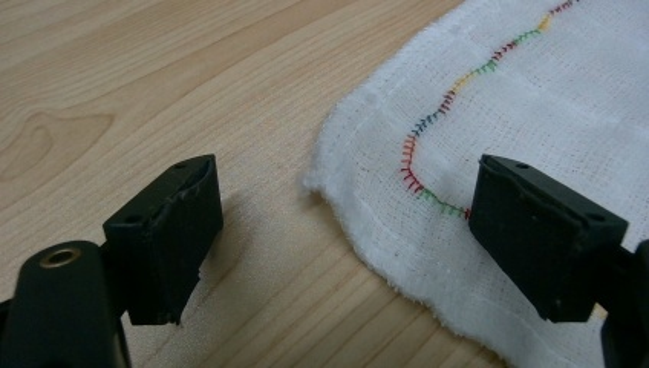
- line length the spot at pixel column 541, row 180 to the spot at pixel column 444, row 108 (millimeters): 53
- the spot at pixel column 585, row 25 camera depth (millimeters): 143
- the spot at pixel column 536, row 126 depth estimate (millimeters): 120
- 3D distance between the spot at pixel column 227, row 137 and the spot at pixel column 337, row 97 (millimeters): 42
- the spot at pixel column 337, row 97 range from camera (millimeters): 121
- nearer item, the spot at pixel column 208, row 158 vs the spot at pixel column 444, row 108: spot at pixel column 208, row 158
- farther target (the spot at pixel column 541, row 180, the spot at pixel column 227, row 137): spot at pixel column 227, row 137
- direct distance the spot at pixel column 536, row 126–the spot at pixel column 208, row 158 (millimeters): 114
